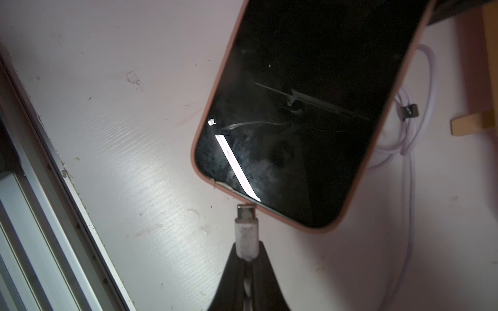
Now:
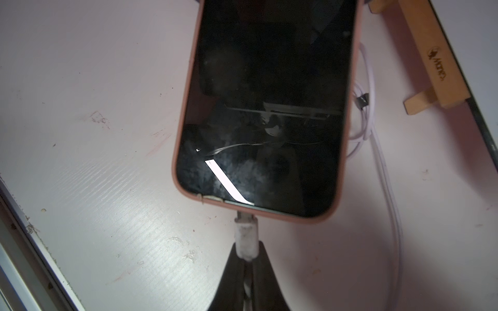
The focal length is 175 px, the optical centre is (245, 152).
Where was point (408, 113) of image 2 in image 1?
[452, 133]
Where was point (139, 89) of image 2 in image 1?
[176, 55]
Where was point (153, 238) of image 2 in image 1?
[173, 205]
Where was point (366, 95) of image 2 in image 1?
[414, 106]
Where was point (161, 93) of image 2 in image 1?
[197, 63]
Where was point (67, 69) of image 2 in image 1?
[106, 20]
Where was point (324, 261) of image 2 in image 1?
[329, 262]
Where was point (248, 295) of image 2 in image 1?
on the gripper
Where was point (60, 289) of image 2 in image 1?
[87, 232]
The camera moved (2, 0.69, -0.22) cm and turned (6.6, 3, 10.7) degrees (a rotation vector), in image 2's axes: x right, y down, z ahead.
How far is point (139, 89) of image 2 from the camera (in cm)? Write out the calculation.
Same point in image 1: (176, 55)
Lens distortion: small, but non-square pixels can throw off triangulation
Estimated depth: about 21.1 cm
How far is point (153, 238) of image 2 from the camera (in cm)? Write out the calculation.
Same point in image 1: (173, 205)
Lens distortion: small, but non-square pixels can throw off triangulation
Estimated depth: about 17.7 cm
